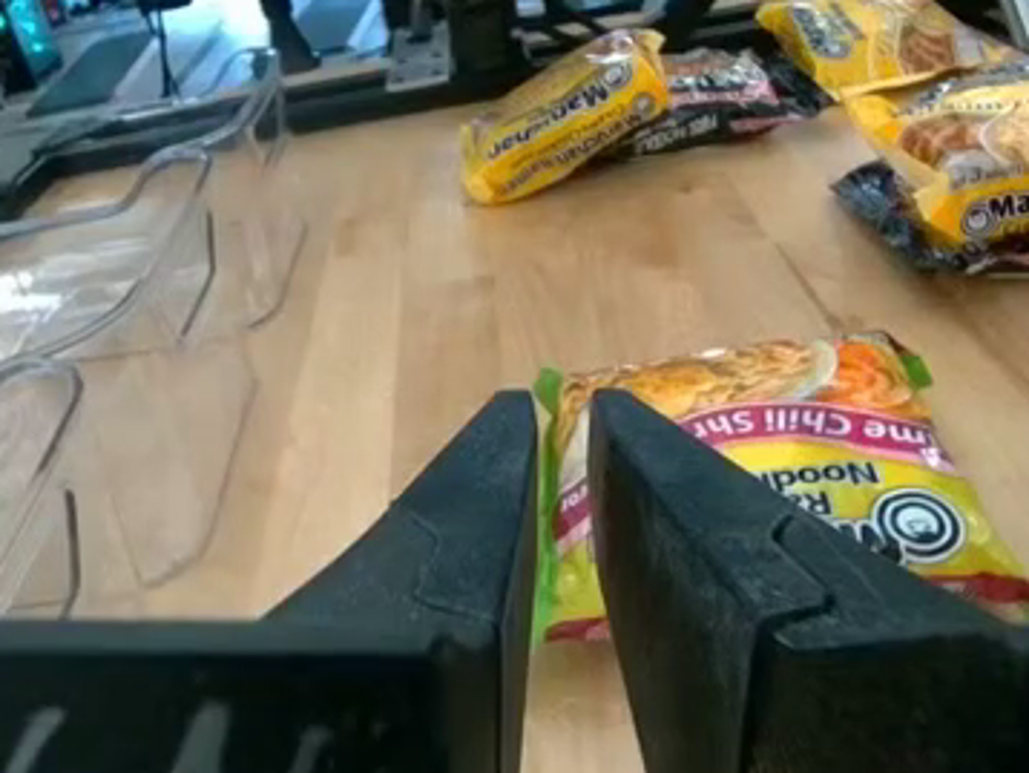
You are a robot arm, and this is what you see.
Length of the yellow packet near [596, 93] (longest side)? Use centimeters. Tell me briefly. Around 13.6cm, longest side.
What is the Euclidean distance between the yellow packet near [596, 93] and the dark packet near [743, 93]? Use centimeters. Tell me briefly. Looks like 10.4cm.
